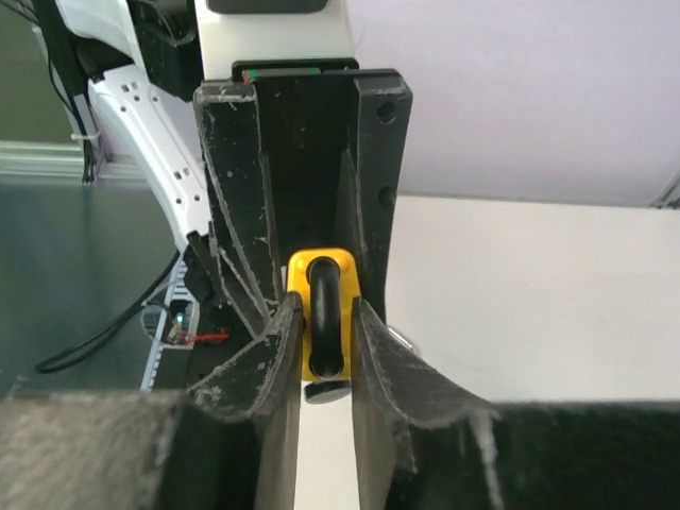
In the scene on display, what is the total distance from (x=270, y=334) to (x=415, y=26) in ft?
2.041

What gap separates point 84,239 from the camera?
2.059ft

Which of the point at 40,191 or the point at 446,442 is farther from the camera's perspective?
the point at 40,191

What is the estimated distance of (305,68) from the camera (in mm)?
170

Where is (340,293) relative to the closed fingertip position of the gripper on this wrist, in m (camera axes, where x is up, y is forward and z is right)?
(0.005, -0.007, 0.004)

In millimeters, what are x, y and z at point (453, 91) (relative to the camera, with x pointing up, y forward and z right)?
(246, 693, 170)

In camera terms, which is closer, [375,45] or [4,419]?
[4,419]

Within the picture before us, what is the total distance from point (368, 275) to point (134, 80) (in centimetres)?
40.0

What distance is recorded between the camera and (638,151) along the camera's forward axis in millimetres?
779

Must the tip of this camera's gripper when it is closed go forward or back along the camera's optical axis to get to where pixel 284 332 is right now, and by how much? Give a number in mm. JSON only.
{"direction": "back", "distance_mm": 39}

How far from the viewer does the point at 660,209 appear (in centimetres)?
80.3

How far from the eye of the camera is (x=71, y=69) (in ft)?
1.456

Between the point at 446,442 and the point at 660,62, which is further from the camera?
the point at 660,62

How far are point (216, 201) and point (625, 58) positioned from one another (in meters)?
0.714

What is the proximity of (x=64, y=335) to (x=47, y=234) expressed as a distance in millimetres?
180

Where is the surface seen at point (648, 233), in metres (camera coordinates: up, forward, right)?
(0.036, 0.754, 0.507)

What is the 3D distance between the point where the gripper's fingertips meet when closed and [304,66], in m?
0.092

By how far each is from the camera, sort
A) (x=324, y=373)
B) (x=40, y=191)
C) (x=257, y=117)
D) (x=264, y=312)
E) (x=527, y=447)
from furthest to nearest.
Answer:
(x=40, y=191), (x=264, y=312), (x=257, y=117), (x=324, y=373), (x=527, y=447)

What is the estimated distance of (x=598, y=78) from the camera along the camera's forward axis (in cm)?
68.1

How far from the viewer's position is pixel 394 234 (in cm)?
69.4

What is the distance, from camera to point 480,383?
542 mm

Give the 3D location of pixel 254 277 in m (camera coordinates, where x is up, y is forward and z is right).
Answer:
(-0.009, 0.174, -0.033)

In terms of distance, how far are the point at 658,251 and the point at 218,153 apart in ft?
2.586

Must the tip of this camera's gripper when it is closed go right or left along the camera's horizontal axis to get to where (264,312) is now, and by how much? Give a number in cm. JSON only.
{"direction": "left", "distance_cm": 2.6}

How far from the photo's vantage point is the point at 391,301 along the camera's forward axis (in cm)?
61.2

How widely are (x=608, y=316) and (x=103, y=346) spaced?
650mm

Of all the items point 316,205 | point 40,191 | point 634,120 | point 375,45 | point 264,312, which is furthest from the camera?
point 634,120
